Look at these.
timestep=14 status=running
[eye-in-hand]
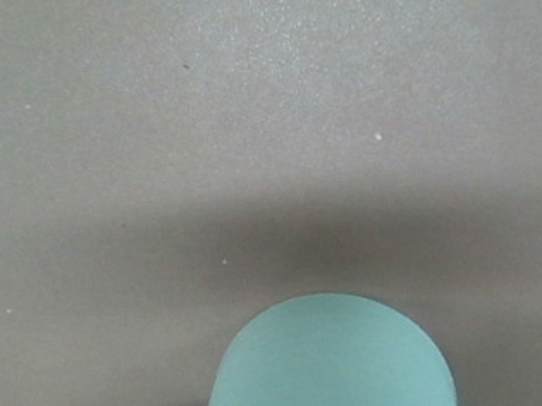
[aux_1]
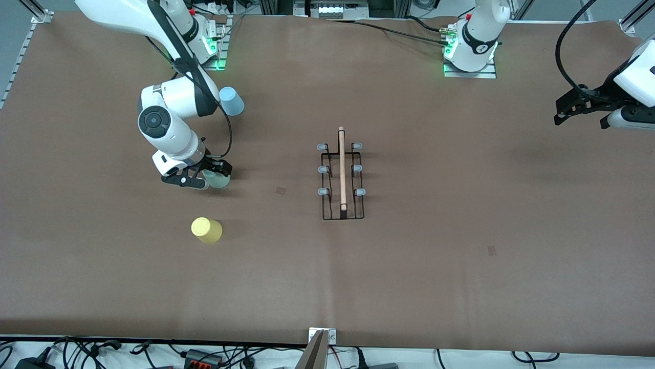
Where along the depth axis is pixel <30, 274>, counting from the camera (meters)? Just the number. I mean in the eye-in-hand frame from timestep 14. 0.210
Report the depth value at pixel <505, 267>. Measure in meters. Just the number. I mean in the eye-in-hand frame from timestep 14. 0.191
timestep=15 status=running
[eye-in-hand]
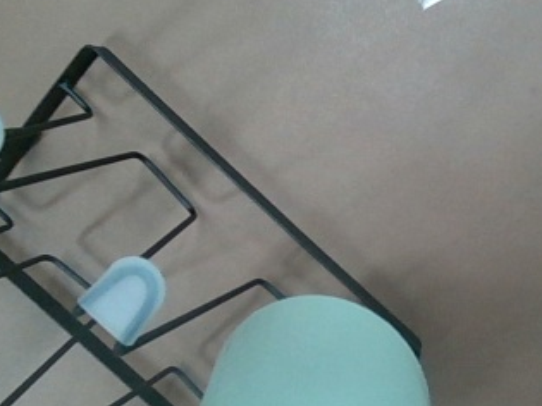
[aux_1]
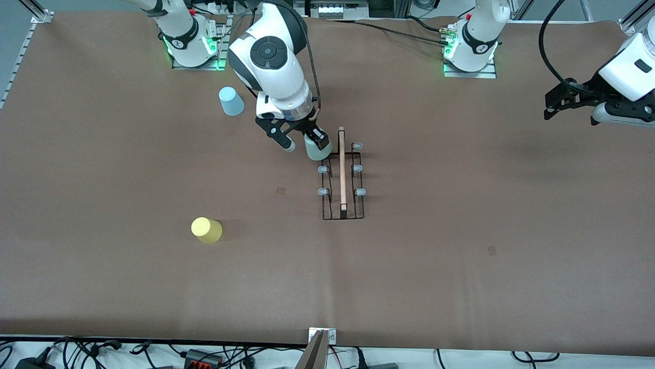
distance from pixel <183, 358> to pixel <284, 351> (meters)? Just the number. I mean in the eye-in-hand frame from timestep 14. 0.057
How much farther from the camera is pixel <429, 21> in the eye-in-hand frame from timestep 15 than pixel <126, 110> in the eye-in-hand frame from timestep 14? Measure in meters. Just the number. 0.108
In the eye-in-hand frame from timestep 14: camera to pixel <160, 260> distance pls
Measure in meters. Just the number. 0.204
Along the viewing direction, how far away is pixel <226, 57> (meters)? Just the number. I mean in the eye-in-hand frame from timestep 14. 0.195
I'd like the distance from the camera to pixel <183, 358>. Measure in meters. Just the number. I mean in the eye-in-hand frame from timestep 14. 0.206
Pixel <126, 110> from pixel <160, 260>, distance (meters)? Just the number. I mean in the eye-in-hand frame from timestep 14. 0.045
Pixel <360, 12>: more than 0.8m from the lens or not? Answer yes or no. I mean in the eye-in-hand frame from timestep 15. no
